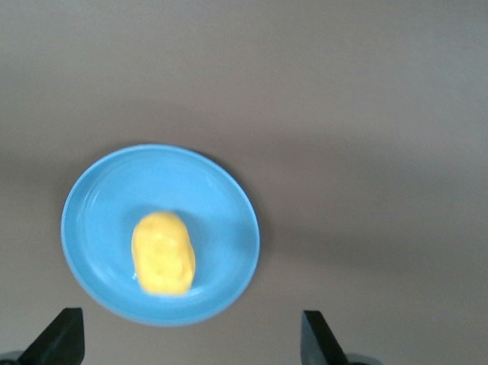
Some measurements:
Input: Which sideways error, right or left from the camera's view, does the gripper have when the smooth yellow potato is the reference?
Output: Right.
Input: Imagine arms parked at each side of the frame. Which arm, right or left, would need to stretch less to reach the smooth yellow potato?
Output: Left.
